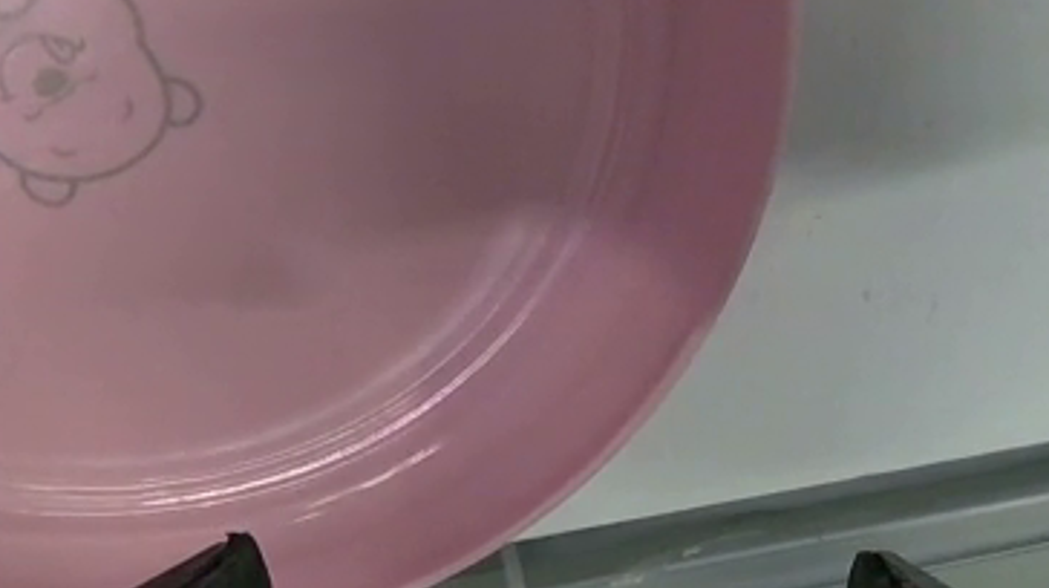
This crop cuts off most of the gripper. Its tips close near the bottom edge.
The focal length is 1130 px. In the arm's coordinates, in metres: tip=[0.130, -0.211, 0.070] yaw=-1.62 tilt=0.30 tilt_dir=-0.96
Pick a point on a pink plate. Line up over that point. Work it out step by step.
Pink plate: pixel (240, 131)
Where the gripper would land: (488, 331)
Error right in the image ≈ -0.034 m
Error up in the image ≈ 0.037 m
Image right, in the arm's axes = (cos(yaw), sin(yaw)) = (cos(-1.62), sin(-1.62)) = (-0.049, -0.999)
Image up, in the arm's axes = (-sin(yaw), cos(yaw)) = (0.999, -0.049)
Move = error right * image right + error up * image up = -0.034 * (-0.049, -0.999) + 0.037 * (0.999, -0.049) = (0.039, 0.032) m
Target = tip + move = (0.130, -0.211) + (0.039, 0.032) = (0.169, -0.179) m
Distance to move = sqrt(0.039^2 + 0.032^2) = 0.050 m
Already lined up (within 0.02 m)? 0.050 >= 0.02, so no
